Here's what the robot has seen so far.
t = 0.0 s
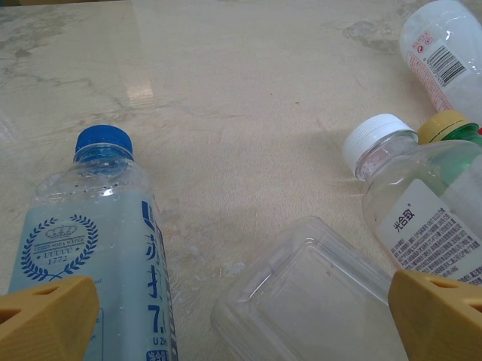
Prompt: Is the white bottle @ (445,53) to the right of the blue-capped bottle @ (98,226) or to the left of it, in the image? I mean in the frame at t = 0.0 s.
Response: Right.

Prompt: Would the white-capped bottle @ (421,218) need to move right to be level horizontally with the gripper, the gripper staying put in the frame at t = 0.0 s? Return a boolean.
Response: False

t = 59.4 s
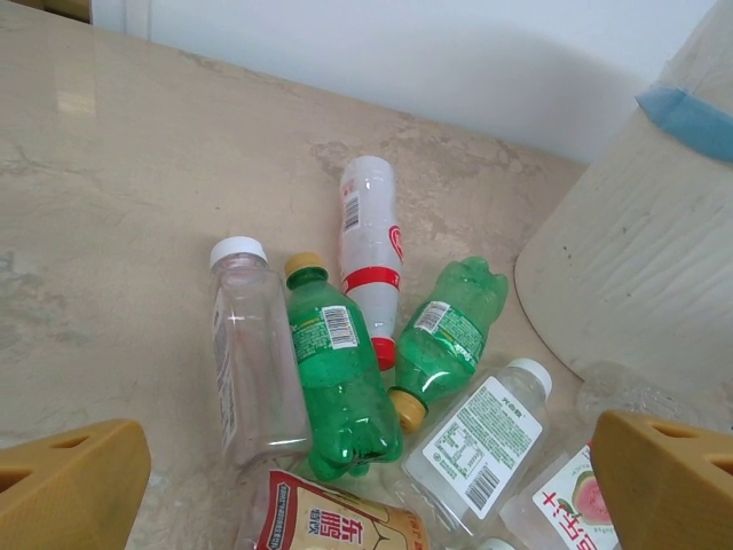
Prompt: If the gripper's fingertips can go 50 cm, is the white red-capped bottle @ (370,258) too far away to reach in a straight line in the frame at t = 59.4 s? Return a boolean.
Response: False

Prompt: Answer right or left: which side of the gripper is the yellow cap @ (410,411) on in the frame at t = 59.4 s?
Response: Right.

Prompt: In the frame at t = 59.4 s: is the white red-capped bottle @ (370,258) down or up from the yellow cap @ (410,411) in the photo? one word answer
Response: Up.

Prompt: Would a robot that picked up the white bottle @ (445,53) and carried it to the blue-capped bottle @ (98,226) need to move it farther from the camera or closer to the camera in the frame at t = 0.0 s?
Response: Closer.

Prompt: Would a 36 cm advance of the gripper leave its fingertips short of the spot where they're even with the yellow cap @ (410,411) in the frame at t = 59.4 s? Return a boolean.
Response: False

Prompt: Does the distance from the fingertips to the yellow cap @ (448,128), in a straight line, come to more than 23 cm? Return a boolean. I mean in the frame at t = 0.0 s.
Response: False

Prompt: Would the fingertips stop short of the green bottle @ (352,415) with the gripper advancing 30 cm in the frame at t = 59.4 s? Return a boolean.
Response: False

